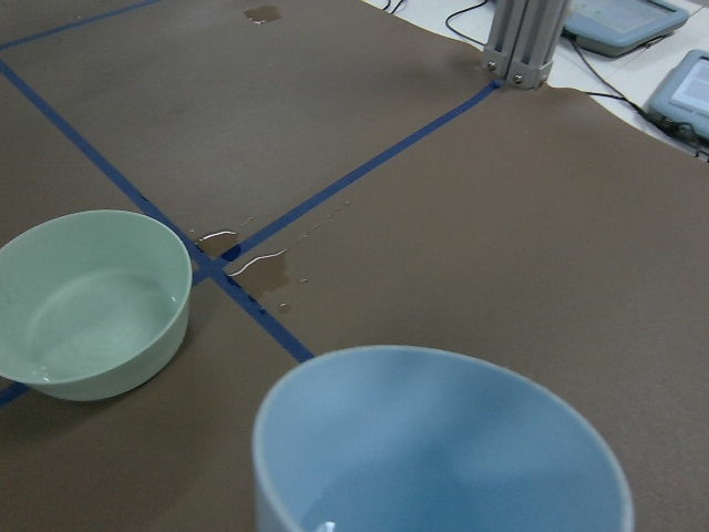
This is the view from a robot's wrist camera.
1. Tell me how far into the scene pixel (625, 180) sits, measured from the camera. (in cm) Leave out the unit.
48.0
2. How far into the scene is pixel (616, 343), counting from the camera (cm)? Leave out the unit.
34.7
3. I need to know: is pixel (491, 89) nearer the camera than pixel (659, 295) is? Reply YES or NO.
NO
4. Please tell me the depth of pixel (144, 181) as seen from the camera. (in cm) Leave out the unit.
42.7
